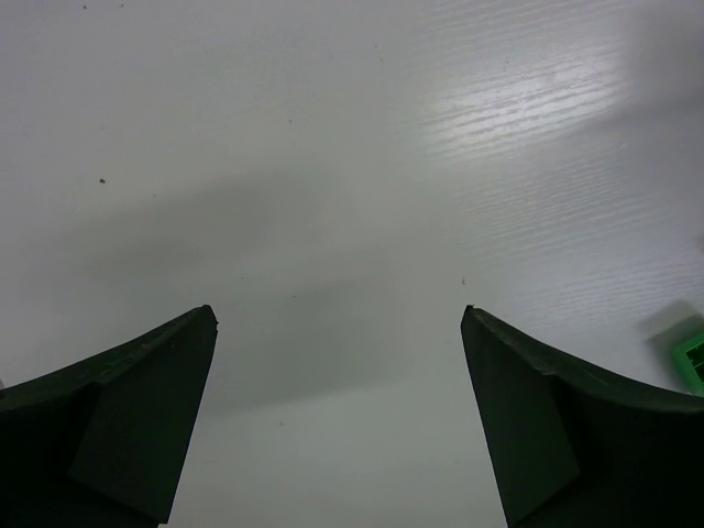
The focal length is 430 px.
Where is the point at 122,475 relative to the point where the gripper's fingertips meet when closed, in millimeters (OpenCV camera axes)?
(-43, 27, -57)

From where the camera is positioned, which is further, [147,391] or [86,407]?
[147,391]

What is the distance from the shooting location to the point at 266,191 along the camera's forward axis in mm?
244

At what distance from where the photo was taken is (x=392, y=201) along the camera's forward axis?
242mm

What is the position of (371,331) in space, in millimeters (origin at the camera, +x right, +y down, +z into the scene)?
(9, 40, 260)

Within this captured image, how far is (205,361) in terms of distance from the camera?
0.141 meters

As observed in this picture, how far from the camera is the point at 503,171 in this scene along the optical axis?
0.236 m

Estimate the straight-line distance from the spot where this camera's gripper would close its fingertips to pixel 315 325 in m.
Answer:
0.114

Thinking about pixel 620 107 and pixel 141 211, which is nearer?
pixel 620 107

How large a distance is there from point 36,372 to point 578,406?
1.047ft

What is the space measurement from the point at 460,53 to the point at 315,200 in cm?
10.9

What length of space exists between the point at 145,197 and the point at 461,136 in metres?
0.181

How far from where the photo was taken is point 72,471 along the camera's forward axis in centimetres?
7.6

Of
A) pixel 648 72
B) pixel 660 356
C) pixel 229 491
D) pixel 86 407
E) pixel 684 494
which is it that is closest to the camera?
pixel 684 494

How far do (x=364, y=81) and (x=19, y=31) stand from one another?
0.614 feet

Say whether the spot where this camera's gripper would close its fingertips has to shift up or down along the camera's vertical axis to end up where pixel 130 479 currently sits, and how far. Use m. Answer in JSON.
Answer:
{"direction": "down", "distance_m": 0.029}

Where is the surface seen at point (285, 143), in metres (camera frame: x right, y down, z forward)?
(-0.039, -0.067, 0.237)

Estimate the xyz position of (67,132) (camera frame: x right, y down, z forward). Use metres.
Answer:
(-0.163, -0.074, 0.241)

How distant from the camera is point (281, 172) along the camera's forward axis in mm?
241

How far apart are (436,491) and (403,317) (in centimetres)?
12.4

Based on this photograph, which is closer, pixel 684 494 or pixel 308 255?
pixel 684 494

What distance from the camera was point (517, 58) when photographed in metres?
0.224

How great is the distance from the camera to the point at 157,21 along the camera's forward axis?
22.6cm

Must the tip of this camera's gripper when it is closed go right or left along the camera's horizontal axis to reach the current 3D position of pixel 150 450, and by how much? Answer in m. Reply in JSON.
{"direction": "left", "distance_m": 0.043}

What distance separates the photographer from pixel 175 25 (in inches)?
8.91

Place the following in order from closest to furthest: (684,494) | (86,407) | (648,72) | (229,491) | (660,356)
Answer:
1. (684,494)
2. (86,407)
3. (648,72)
4. (660,356)
5. (229,491)

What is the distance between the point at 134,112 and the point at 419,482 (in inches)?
11.20
